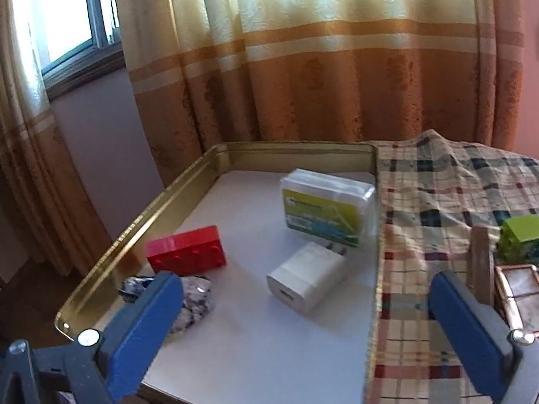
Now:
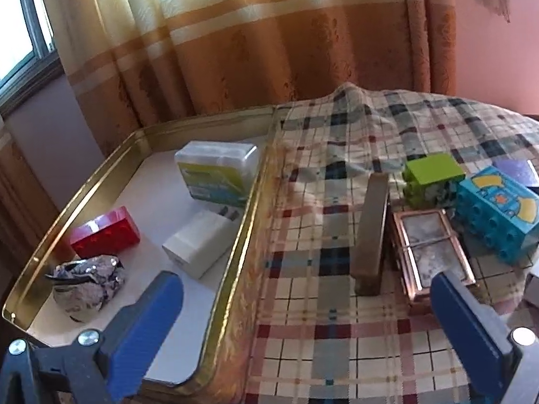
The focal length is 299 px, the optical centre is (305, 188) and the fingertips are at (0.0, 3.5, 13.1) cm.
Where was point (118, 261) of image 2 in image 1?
[209, 286]
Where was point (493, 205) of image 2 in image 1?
out of view
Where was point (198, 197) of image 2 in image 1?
[296, 227]
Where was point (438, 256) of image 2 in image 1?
[535, 307]
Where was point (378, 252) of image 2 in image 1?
[490, 302]
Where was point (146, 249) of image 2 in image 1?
[236, 275]
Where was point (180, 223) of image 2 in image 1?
[281, 252]
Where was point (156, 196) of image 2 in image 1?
[241, 217]
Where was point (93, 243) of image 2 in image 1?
[175, 260]
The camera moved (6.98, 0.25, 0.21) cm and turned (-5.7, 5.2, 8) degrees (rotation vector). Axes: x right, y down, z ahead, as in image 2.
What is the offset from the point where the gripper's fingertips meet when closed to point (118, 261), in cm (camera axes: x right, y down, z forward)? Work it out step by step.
In image 1: (209, 286)
Lens distortion: too large to triangulate
Depth by eye: about 19.8 cm
Right of the camera: about -14.8 cm
Down from the camera: about 5.8 cm
Offset = (right, down, depth) - fingertips = (-14.8, 5.8, 19.8) - (0.0, 3.5, 13.1) = (-14.8, 2.3, 6.7) cm
Would closing now pinch that exact spot? no
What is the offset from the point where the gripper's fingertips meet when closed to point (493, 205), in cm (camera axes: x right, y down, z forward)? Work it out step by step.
In image 1: out of view, so can't triangulate
Depth by eye: about 16.5 cm
Right of the camera: about 12.1 cm
Down from the camera: about 1.1 cm
Offset = (right, down, depth) - fingertips = (12.1, 1.1, 16.5) - (0.0, 3.5, 13.1) = (12.1, -2.4, 3.4) cm
Would closing now pinch that exact spot? no
